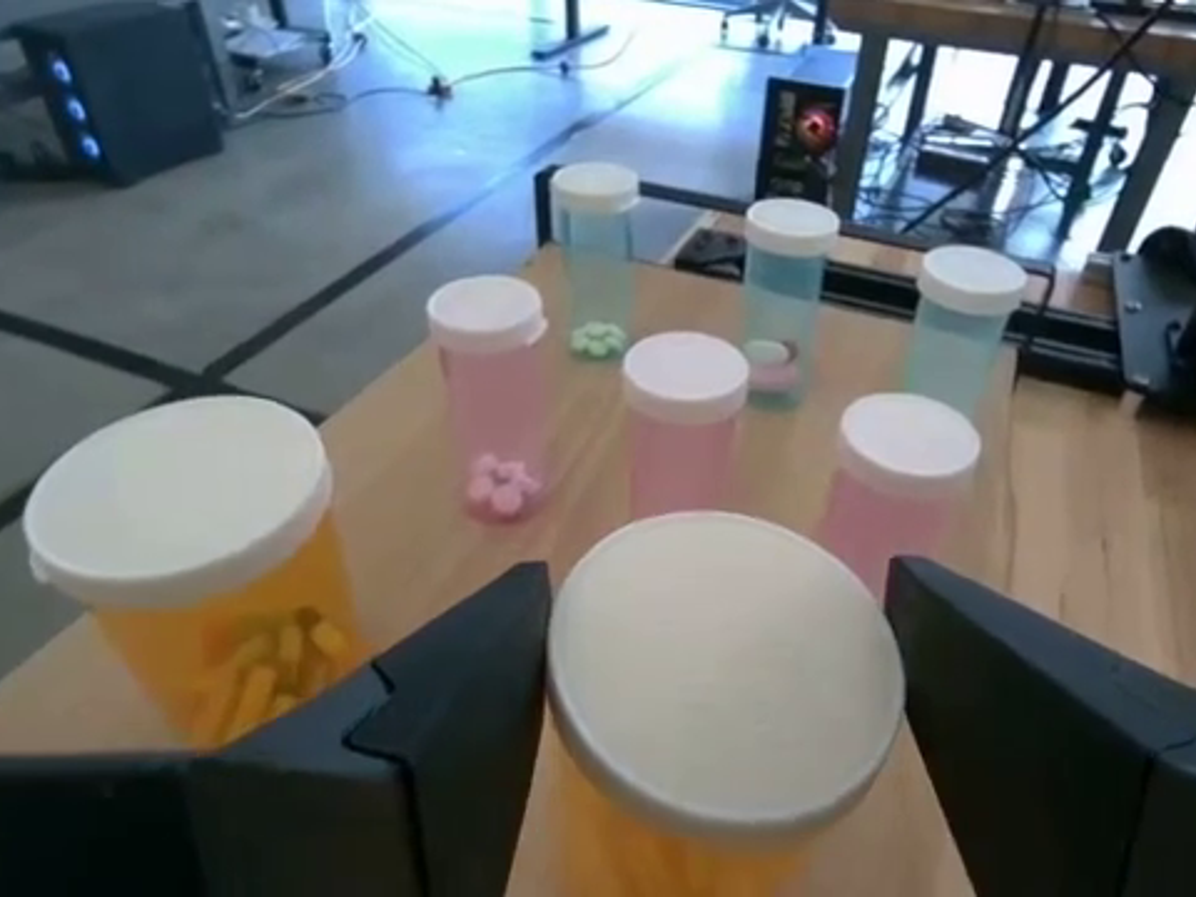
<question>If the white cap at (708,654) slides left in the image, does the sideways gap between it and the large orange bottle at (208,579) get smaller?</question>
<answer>yes</answer>
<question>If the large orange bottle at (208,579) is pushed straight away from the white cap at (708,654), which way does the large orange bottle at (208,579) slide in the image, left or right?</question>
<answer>left</answer>
